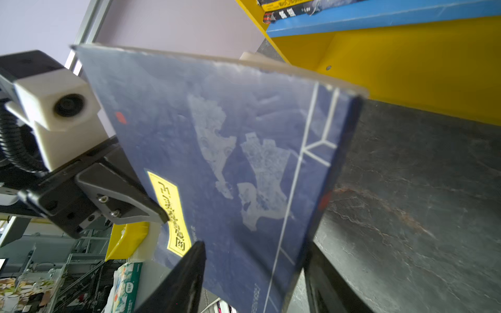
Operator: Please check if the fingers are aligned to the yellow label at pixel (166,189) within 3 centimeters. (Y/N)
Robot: N
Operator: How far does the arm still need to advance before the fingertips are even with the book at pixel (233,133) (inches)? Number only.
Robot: 0.3
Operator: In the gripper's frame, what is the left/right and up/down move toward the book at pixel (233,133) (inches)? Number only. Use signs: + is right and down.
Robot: [-0.3, -2.4]
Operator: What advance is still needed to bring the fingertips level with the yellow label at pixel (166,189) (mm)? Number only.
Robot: 45
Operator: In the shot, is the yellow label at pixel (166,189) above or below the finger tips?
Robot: above
